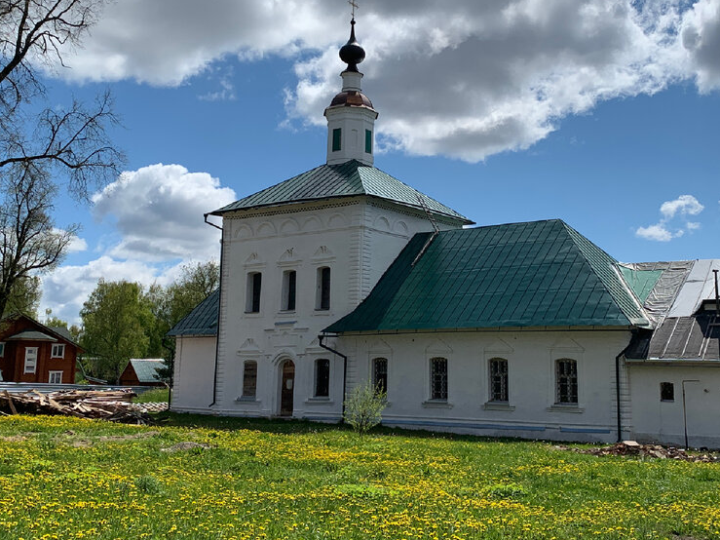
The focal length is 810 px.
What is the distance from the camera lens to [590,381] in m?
23.5

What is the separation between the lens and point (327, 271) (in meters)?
31.4

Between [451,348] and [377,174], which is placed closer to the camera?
[451,348]

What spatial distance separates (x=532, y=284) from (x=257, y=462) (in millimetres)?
13633

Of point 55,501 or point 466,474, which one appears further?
point 466,474

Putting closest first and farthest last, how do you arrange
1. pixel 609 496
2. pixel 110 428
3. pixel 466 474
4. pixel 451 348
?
pixel 609 496, pixel 466 474, pixel 110 428, pixel 451 348

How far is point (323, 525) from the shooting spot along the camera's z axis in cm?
884

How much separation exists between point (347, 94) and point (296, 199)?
19.9 feet

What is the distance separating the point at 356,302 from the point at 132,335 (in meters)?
52.8

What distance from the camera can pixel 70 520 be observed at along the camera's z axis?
27.5ft

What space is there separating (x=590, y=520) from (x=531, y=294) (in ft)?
52.3

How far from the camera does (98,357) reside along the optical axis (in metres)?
82.3

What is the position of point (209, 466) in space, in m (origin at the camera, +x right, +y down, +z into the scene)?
(-2.54, 3.34, 14.43)

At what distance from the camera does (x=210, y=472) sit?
13.5 metres

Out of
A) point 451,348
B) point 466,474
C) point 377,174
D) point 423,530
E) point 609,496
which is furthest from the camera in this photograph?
point 377,174

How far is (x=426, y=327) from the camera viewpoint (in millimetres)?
26810

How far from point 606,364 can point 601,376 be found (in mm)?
395

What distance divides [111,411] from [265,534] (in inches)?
901

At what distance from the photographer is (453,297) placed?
27589 mm

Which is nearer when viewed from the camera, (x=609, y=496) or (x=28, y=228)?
(x=609, y=496)

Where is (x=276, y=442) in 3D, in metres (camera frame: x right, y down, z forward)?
(-1.94, 4.05, 19.77)

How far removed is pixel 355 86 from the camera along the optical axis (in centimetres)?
3563

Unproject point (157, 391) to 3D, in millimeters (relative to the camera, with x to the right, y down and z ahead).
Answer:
(-10134, 6064, 42532)
